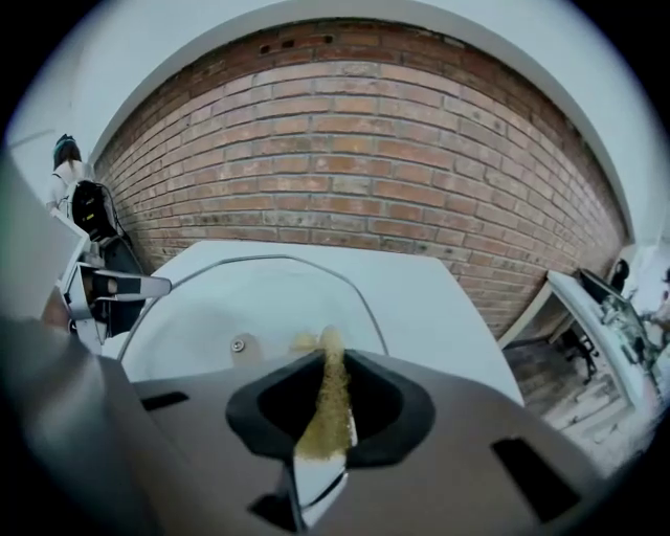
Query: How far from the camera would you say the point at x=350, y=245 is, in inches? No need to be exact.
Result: 21 in.
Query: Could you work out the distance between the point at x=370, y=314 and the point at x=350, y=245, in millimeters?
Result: 326 mm.
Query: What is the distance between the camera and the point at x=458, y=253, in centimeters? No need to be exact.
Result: 50 cm.
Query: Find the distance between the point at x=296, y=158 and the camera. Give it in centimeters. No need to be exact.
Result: 40 cm.
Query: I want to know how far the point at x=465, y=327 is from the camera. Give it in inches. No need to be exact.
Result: 9 in.
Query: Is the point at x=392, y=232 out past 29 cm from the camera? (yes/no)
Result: Yes.
